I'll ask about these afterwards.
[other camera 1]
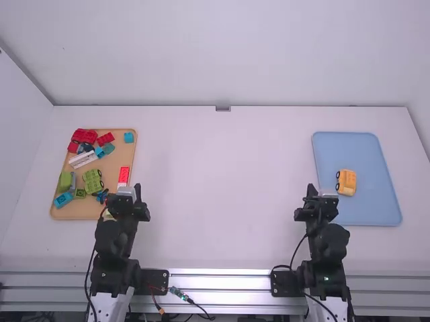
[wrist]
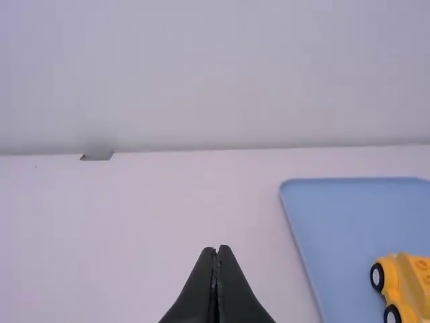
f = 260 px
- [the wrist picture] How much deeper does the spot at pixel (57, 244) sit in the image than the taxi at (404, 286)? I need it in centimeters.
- 10.4 centimeters
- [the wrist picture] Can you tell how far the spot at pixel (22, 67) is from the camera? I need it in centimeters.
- 50.8 centimeters
